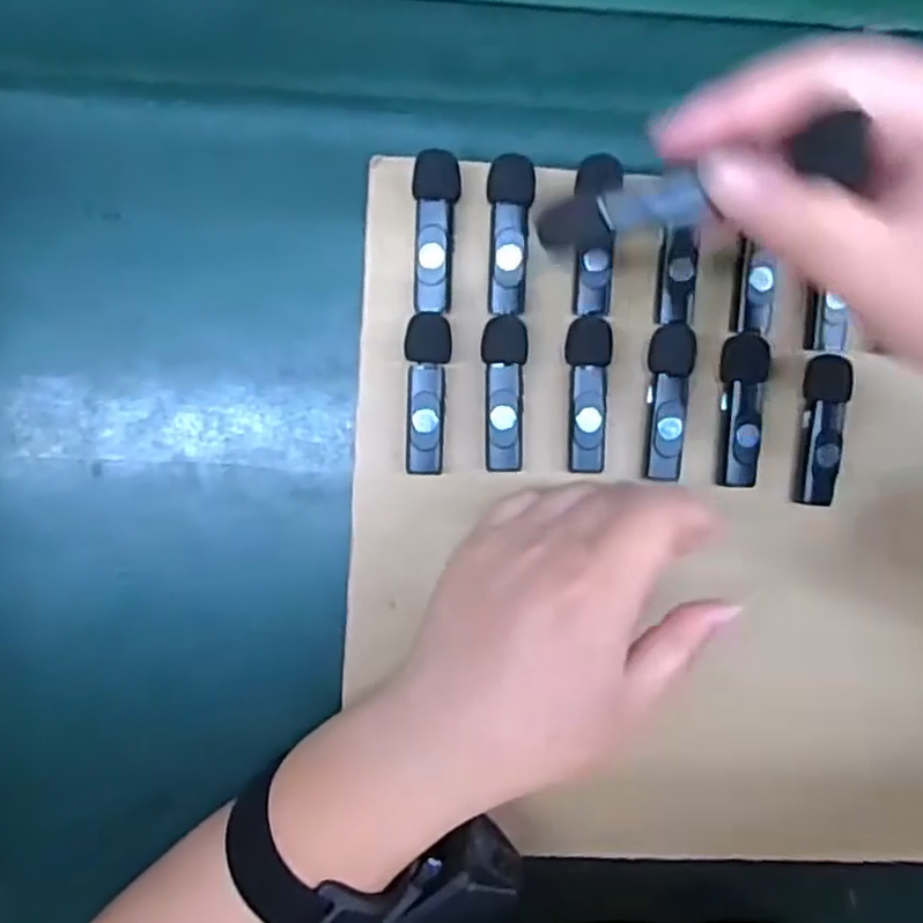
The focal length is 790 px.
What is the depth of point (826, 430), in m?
0.331
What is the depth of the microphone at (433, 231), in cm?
32.5
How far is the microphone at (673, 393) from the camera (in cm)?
33.4
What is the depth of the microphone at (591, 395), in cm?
33.3
